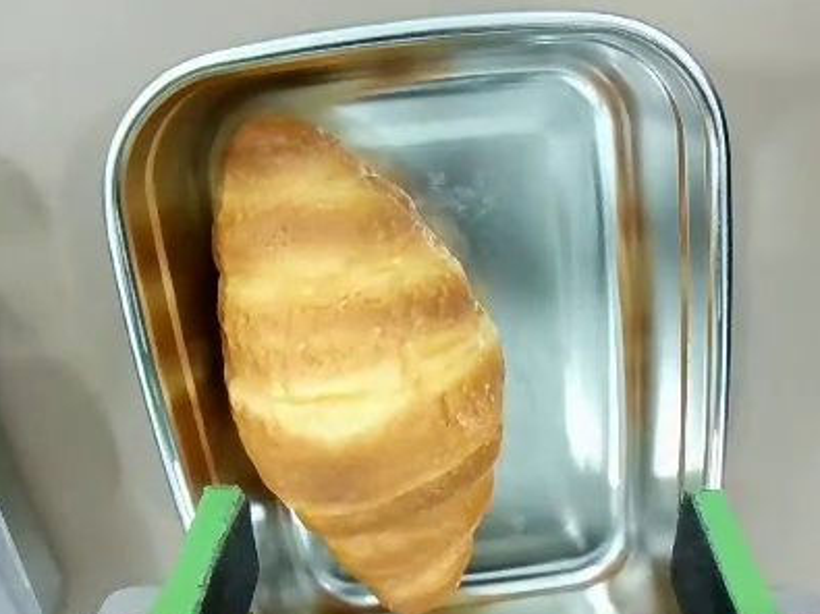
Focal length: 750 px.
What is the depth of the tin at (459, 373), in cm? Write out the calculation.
Actual size ≈ 12.9 cm
Edge pixels: (151, 422), (729, 331)
Size in the image = √((729 − 151)² + (422 − 331)²) = 585 px
Depth = focal length × actual size ÷ size in the image = 750 × 12.9 ÷ 585 = 16.5 cm
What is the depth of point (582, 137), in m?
0.192
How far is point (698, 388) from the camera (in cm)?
16.9
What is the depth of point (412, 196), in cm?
19.8
